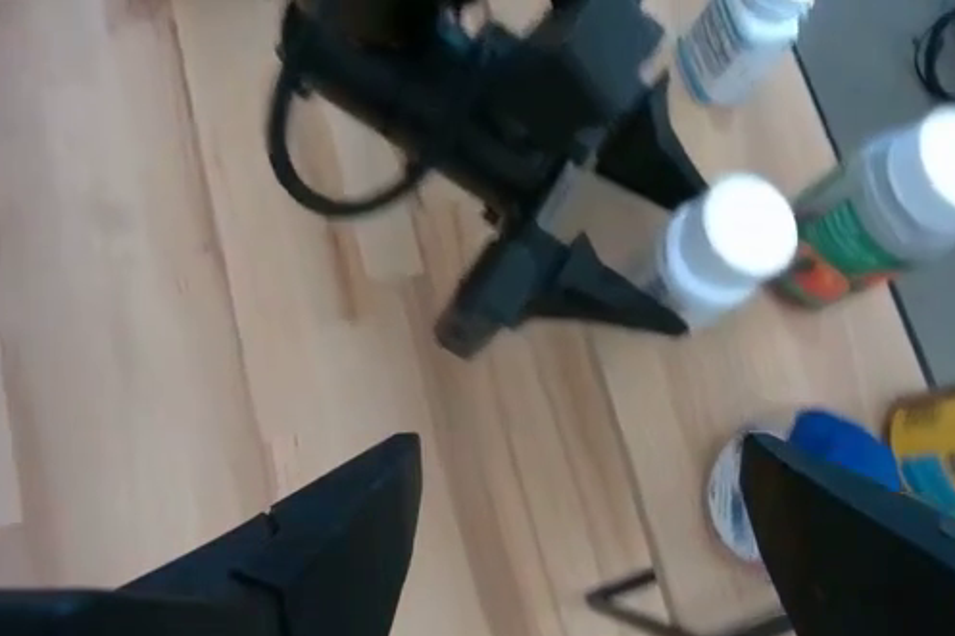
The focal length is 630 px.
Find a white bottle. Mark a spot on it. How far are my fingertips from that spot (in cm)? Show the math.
Where the fingertips would meet: at (589, 455), depth ≈ 10.9 cm
White bottle: at (723, 250), depth ≈ 24.4 cm
Forward = object depth − fingertip depth = 24.4 − 10.9 = 13.5 cm
Right of the fingertips ≈ 6.6 cm
Down from the fingertips ≈ -5.7 cm
Straight-line distance = √(forward² + right² + down²) = √(13.5² + 6.6² + (-5.7)²) = 16.1 cm
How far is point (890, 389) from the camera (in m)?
0.359
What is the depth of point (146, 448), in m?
0.394
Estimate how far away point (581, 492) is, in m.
0.453
